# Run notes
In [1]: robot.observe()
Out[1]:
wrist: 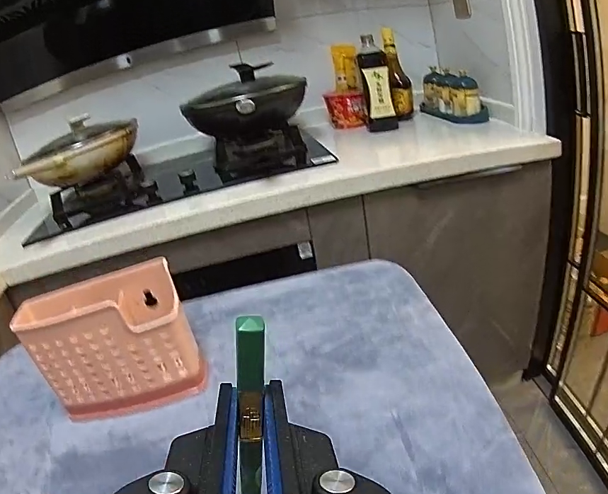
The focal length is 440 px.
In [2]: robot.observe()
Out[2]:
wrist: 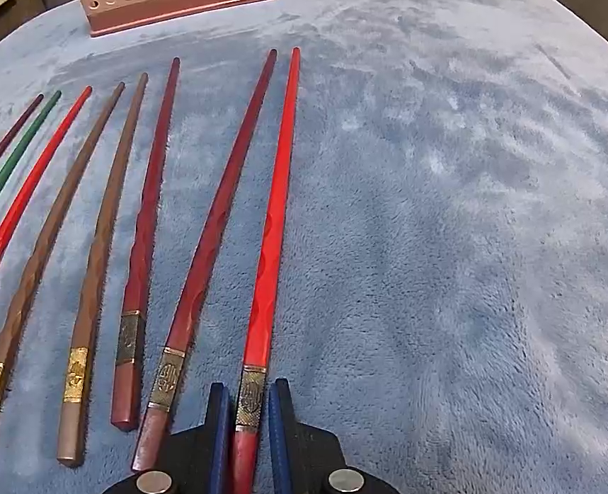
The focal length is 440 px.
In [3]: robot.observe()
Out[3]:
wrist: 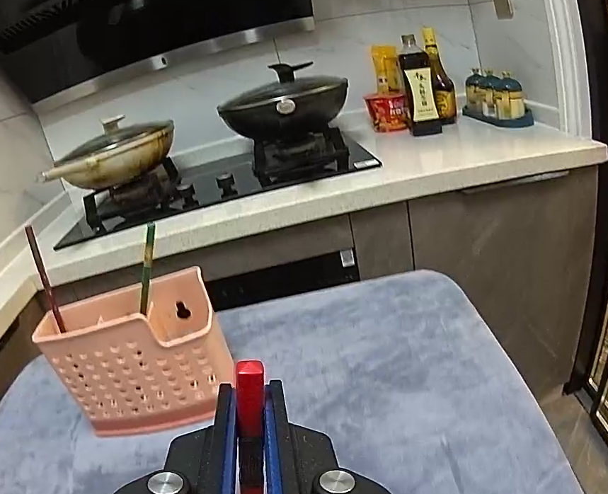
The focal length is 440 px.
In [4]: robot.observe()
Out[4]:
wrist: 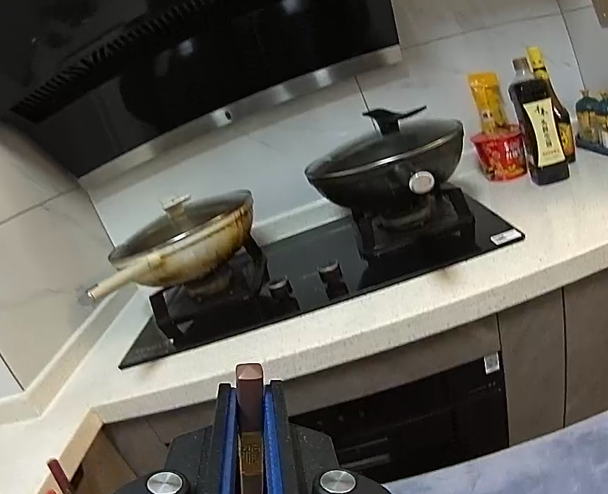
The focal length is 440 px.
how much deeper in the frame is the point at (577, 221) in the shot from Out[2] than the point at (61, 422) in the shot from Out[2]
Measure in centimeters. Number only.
4.1
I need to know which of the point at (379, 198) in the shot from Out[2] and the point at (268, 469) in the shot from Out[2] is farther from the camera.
point at (379, 198) in the shot from Out[2]
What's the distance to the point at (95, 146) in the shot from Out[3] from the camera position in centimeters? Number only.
91.9
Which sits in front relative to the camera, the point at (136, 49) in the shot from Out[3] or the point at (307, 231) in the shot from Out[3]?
point at (307, 231) in the shot from Out[3]
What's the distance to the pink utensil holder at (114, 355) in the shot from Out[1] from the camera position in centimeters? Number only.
41.8
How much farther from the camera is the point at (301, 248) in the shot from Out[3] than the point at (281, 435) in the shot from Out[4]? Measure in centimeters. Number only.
76.8
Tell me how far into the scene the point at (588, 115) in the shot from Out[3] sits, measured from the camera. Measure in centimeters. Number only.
86.3
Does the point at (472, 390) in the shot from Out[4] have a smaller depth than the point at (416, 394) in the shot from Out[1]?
no
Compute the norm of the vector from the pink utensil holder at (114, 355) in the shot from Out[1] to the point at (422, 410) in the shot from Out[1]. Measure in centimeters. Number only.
31.8
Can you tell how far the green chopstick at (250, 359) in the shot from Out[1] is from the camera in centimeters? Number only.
10.7
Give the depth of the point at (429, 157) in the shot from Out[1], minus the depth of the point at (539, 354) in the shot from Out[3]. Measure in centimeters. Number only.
-19.0
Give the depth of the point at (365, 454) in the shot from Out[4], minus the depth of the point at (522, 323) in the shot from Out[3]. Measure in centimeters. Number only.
-32.6
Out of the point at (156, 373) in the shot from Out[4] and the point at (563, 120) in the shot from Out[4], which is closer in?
point at (156, 373) in the shot from Out[4]
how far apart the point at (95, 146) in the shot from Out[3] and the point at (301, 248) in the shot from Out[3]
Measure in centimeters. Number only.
53.4
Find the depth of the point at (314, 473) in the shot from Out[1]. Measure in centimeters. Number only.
7.8
